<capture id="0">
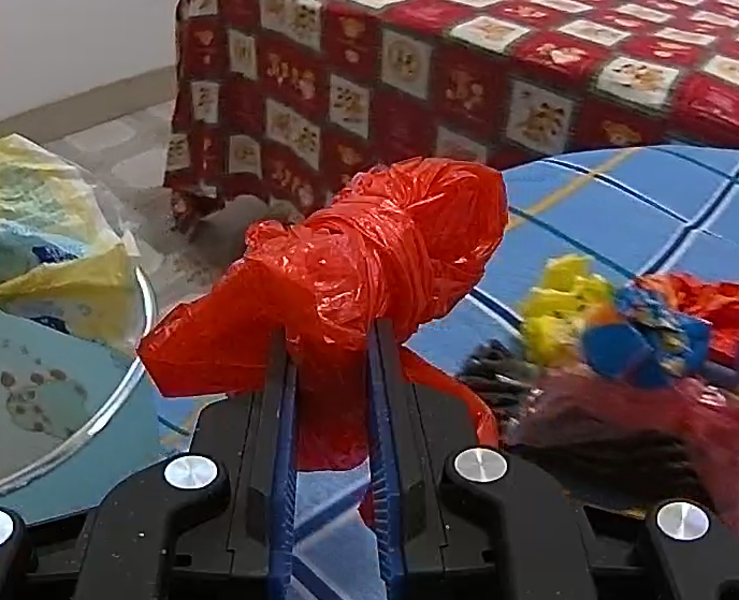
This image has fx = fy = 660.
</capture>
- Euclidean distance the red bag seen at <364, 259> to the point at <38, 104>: 1913 millimeters
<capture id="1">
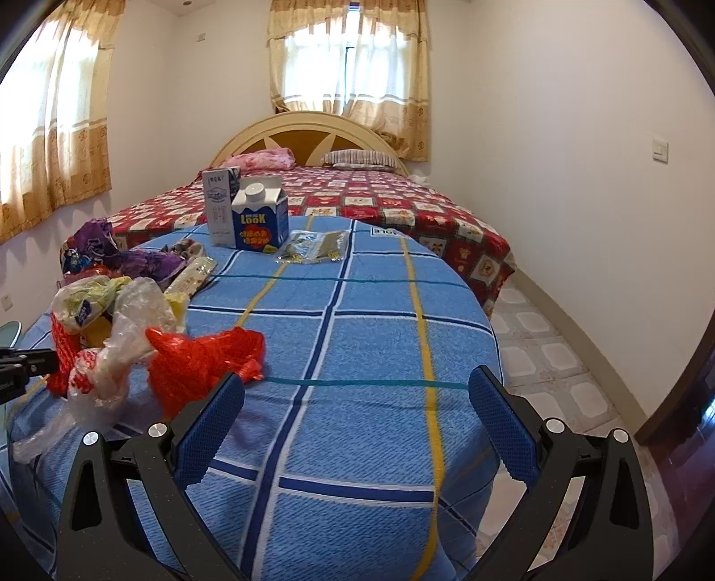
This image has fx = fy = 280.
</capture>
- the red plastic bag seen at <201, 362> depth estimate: 133 millimeters
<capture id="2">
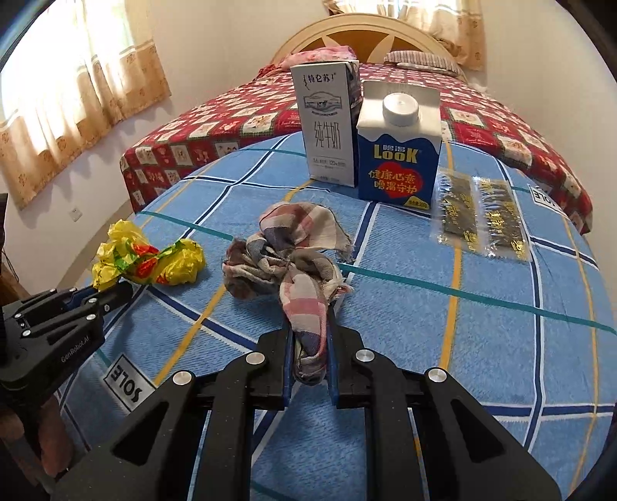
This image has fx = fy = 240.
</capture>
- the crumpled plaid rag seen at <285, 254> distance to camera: 128 millimeters
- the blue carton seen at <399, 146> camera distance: 174 millimeters
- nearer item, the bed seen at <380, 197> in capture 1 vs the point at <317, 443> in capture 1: The point at <317, 443> in capture 1
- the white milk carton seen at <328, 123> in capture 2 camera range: 201 millimeters
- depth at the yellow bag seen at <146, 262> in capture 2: 160 millimeters
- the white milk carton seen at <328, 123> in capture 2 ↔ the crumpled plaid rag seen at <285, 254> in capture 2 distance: 147 millimeters
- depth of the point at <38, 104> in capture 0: 1692 millimeters
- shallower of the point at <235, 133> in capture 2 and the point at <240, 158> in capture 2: The point at <240, 158> in capture 2
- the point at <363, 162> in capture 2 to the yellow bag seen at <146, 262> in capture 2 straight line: 204 millimeters
